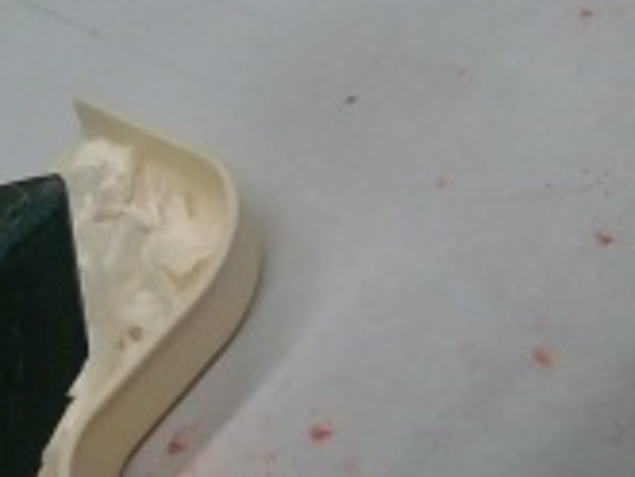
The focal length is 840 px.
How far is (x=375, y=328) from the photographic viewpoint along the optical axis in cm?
17.5

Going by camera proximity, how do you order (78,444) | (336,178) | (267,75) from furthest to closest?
(267,75) → (336,178) → (78,444)

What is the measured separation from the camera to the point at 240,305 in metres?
0.19

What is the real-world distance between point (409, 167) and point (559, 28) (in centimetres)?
5.4

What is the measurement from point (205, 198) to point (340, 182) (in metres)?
0.03

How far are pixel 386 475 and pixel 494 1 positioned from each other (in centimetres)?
13.6

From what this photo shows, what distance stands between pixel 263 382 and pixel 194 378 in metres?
0.02

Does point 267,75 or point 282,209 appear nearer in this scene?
point 282,209

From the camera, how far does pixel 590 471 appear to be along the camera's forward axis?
0.14 metres

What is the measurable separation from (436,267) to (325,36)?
9.8cm

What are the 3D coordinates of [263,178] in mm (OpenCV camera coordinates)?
(-14, -15, 219)

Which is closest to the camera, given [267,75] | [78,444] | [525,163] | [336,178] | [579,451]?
[579,451]

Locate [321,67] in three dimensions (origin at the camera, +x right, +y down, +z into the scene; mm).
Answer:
(1, -48, 240)

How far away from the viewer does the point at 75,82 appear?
28.9 centimetres

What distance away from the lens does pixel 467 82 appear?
212 millimetres

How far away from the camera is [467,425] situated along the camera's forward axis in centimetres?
15.3

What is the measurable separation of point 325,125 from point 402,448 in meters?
0.10

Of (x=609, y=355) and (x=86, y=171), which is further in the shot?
(x=86, y=171)

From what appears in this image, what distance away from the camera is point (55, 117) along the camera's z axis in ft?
0.92

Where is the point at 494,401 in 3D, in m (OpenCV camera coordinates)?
(0.033, 0.031, 0.154)

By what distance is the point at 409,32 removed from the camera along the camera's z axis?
23.5 centimetres

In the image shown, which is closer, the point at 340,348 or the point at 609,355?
the point at 609,355

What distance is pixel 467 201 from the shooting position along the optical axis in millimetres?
187
